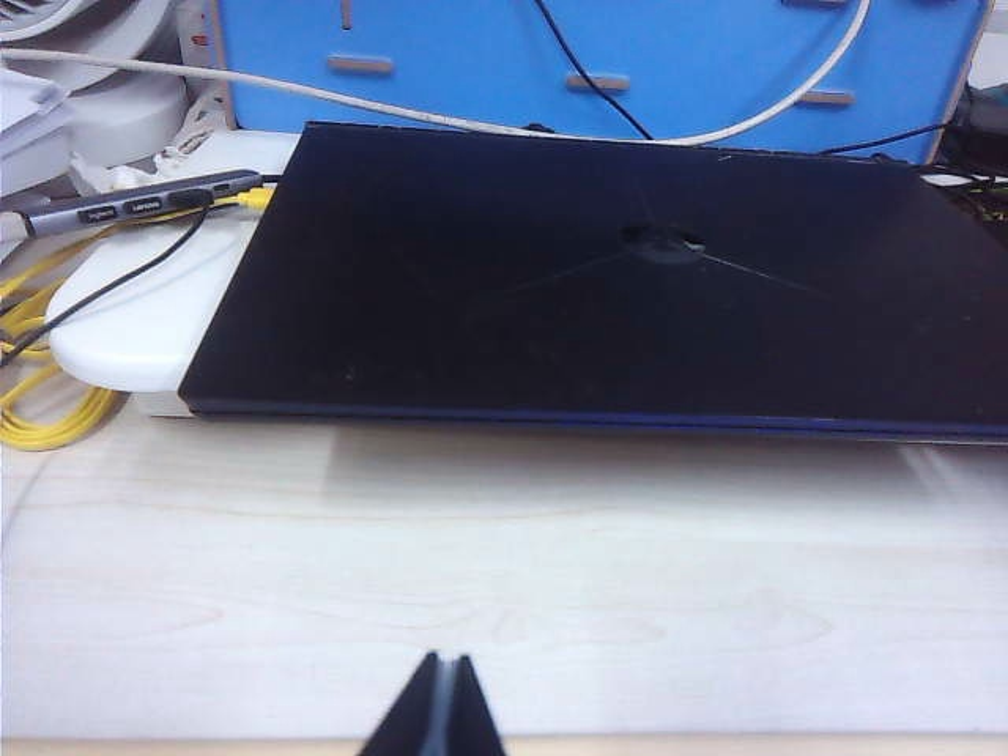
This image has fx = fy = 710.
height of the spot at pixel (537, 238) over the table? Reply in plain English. It's 8.5 cm up.
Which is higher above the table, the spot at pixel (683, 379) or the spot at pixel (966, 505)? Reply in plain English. It's the spot at pixel (683, 379).
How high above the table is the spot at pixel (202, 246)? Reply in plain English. It's 5.9 cm up.
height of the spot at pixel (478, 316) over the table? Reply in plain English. Its height is 8.4 cm.
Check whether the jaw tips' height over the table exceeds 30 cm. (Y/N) N.
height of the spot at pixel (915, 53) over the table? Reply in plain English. Its height is 13.4 cm.
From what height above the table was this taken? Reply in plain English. The camera is at 23.6 cm.
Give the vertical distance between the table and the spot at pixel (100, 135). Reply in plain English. Its height is 3.4 cm.
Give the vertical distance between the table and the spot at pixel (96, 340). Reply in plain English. It's 5.6 cm up.
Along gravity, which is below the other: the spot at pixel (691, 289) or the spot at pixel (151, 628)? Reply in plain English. It's the spot at pixel (151, 628).
